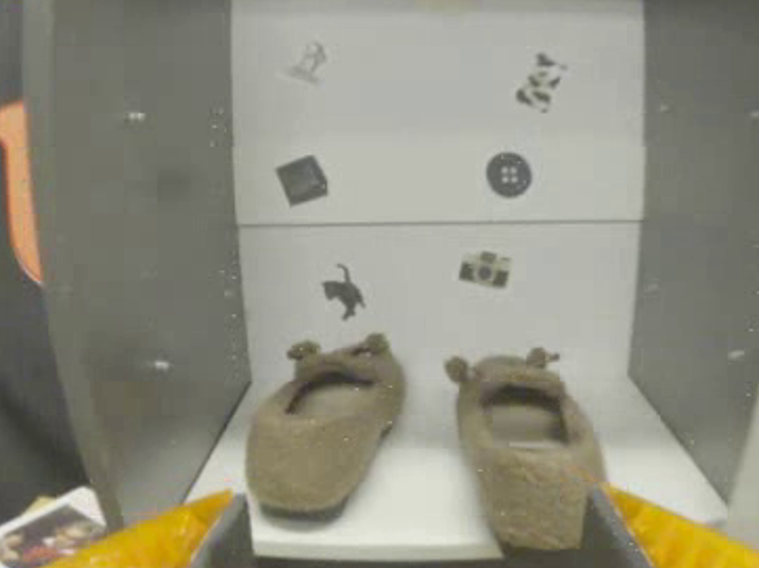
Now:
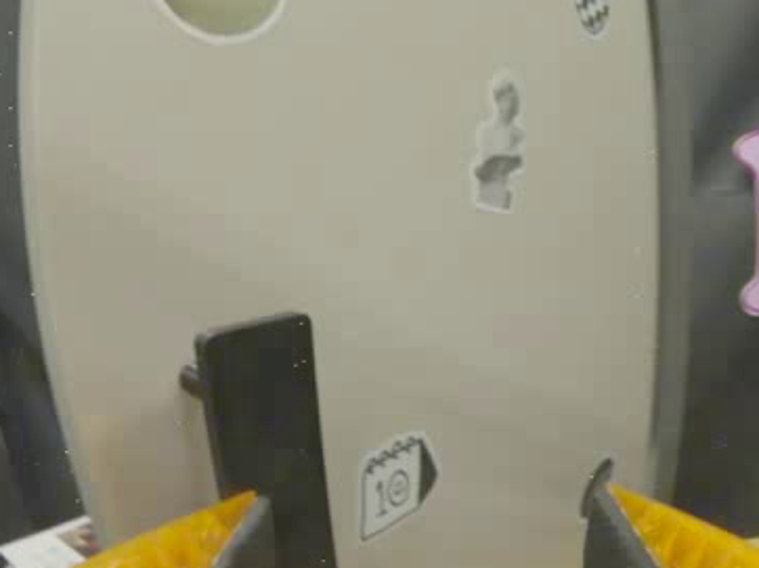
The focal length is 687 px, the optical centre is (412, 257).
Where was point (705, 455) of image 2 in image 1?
hidden
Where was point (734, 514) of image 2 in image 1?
hidden
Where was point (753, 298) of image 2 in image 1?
out of view
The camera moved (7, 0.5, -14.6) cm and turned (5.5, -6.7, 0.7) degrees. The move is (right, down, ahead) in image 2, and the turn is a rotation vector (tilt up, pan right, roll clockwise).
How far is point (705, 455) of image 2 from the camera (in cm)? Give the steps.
Match in image 1: hidden, so can't triangulate
Estimated depth ~ 101.0 cm
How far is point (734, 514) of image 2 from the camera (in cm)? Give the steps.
Match in image 1: hidden, so can't triangulate
Estimated depth ~ 101.6 cm
